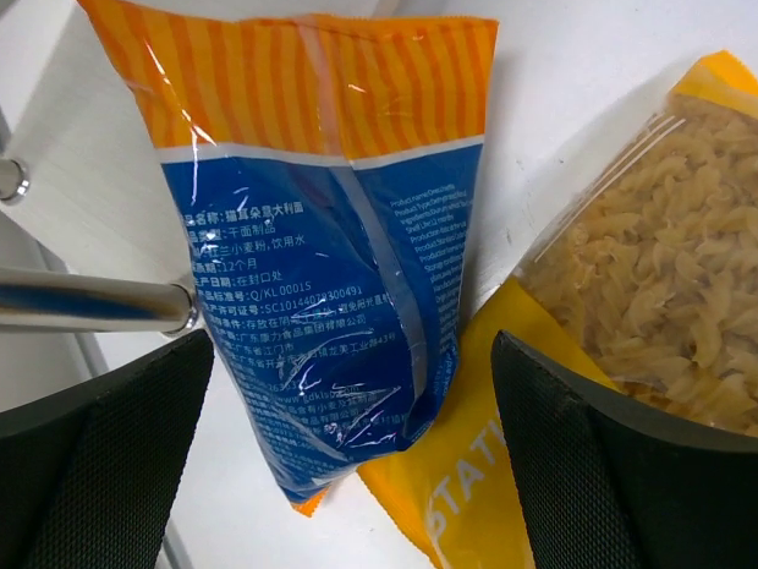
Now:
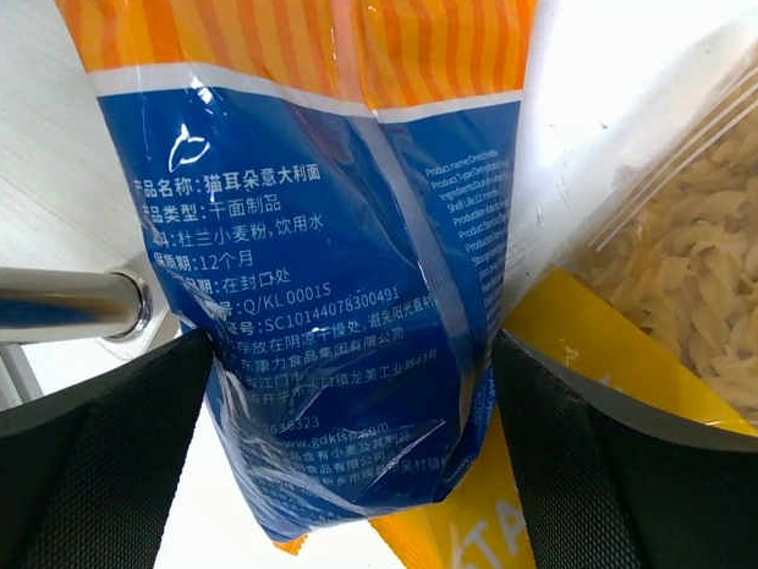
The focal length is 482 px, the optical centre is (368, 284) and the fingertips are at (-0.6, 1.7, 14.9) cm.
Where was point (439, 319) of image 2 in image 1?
[394, 310]
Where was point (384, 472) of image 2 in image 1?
[358, 425]
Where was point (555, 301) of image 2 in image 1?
[505, 302]
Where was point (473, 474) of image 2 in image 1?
[435, 436]
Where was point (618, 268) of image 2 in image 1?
[547, 275]
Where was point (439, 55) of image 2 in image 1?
[407, 116]
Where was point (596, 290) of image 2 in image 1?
[531, 293]
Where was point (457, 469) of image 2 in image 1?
[419, 428]
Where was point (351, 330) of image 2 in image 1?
[326, 315]
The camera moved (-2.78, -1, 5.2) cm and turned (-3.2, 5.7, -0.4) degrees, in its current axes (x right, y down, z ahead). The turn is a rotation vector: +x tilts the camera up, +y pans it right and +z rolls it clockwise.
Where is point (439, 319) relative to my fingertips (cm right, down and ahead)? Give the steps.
Same point in image 1: (394, 310)
Lens distortion: small
Corrected for the turn = (394, 310) rotated by (3.2, -5.7, 0.4) degrees = (346, 283)
Parallax in x = 346 − 439 = -93 px
Pixels from centre = 346 − 368 = -22 px
Depth = (focal length × move right − pixels from centre × move ahead) / parallax = (482 × (-2.78) − (-22) × 5.2) / (-93) = (-1339.96 − (-114.4)) / (-93) = -1225.56 / (-93) = 13.2 cm
Right of the camera = (x − centre x) × depth / focal length = (439 − 368) × 13.2 / 482 = 1.9 cm
Down from the camera = (y − centre y) × depth / focal length = (319 − 284) × 13.2 / 482 = 1.0 cm
Offset = (right, down, depth) − fingertips = (1.9, 1.0, 13.2) − (-0.6, 1.7, 14.9) = (2.5, -0.7, -1.7) cm
Between the fingers? maybe
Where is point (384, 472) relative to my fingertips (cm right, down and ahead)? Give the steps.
Same point in image 1: (358, 425)
Lens distortion: small
Corrected for the turn = (358, 425) rotated by (3.2, -5.7, 0.4) degrees = (309, 397)
Parallax in x = 309 − 384 = -75 px
Pixels from centre = 309 − 368 = -59 px
Depth = (focal length × move right − pixels from centre × move ahead) / parallax = (482 × (-2.78) − (-59) × 5.2) / (-75) = (-1339.96 − (-306.8)) / (-75) = -1033.16 / (-75) = 13.8 cm
Right of the camera = (x − centre x) × depth / focal length = (384 − 368) × 13.8 / 482 = 0.5 cm
Down from the camera = (y − centre y) × depth / focal length = (472 − 284) × 13.8 / 482 = 5.4 cm
Offset = (right, down, depth) − fingertips = (0.5, 5.4, 13.8) − (-0.6, 1.7, 14.9) = (1.1, 3.7, -1.1) cm
Between the fingers? maybe
